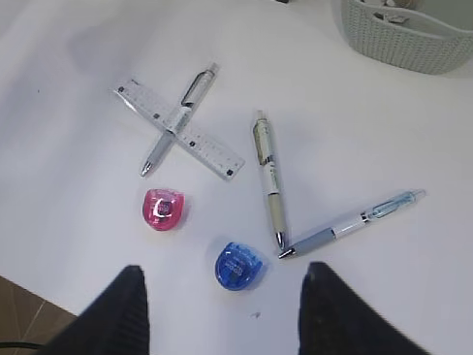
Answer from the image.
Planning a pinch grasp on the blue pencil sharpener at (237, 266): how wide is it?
About 1.5 in.
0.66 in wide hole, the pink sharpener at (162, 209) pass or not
No.
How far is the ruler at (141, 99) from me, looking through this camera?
About 20.3 in.
